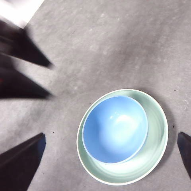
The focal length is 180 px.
Can you estimate how far the point at [37, 151] is from the blue bowl at [114, 129] in cm?
=> 29.6 cm
What distance separates the point at [185, 142] from the green plate at [155, 131] in cm?
=> 26.1 cm
What's the distance to the point at [63, 80] from the camera position in cm?
=> 56.1 cm
Depth estimate for the blue bowl at [114, 129], please. Use cm.
=> 39.7 cm
Where along the depth axis is the green plate at [155, 131], counting from the camera in cm?
=> 35.3 cm
